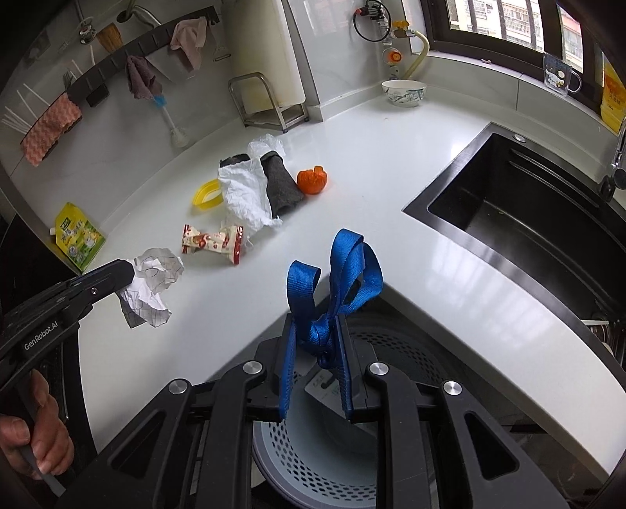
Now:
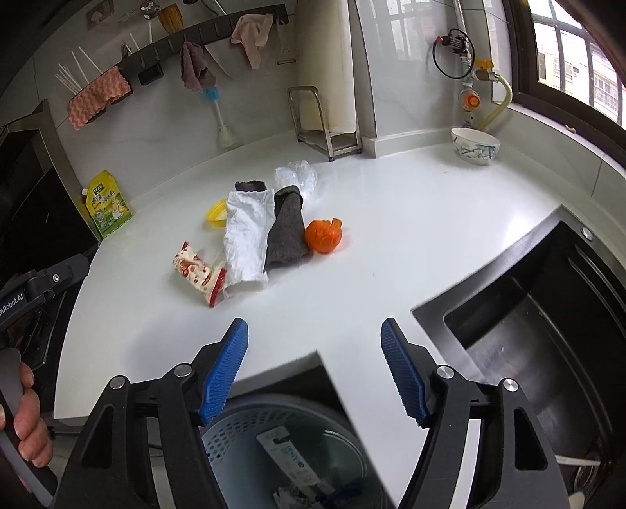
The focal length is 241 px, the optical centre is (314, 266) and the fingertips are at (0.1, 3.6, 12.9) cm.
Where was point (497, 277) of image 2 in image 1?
[454, 176]
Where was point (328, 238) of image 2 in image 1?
[319, 178]
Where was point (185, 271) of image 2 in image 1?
[201, 242]
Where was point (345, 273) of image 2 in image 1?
[340, 202]
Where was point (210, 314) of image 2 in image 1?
[237, 271]
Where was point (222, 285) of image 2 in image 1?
[243, 239]
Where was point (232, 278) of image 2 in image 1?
[253, 228]
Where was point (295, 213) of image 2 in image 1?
[283, 170]
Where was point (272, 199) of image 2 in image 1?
[259, 164]
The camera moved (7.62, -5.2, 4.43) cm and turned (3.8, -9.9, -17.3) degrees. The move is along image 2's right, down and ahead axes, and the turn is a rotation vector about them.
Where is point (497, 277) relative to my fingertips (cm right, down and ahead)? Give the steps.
Match in image 1: (454, 176)
Lens distortion: significant, but it mostly cancels in the depth
With the camera's turn undone = (454, 176) rotated by (-3.8, 9.9, 17.3) degrees = (535, 240)
Shift in x = 535 − 497 = 38 px
Pixels from centre = 535 − 314 = 221 px
Depth = (focal length × move right − pixels from centre × move ahead) / shift = (241 × 7.62 − 221 × 4.43) / 38 = (1836.42 − 979.03) / 38 = 857.39 / 38 = 22.6 cm
Right of the camera ≈ 21.9 cm
Down from the camera ≈ 1.2 cm
Offset = (right, down, depth) − fingertips = (21.9, 1.2, 22.6) − (0.1, 3.6, 12.9) = (21.8, -2.4, 9.7) cm
Is that point where the fingertips would close? no
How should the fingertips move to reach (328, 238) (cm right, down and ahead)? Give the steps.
Match in image 1: (319, 178)
Lens distortion: small
With the camera's turn undone = (319, 178) rotated by (-3.8, 9.9, 17.3) degrees = (384, 205)
Shift in x = 384 − 328 = 56 px
Pixels from centre = 384 − 314 = 70 px
Depth = (focal length × move right − pixels from centre × move ahead) / shift = (241 × 7.62 − 70 × 4.43) / 56 = (1836.42 − 310.1) / 56 = 1526.32 / 56 = 27.3 cm
Right of the camera = (x − centre x) × depth / focal length = (328 − 314) × 27.3 / 241 = 1.6 cm
Down from the camera = (y − centre y) × depth / focal length = (238 − 266) × 27.3 / 241 = -3.2 cm
Offset = (right, down, depth) − fingertips = (1.6, -3.2, 27.3) − (0.1, 3.6, 12.9) = (1.5, -6.8, 14.4) cm
Is that point where the fingertips would close? no
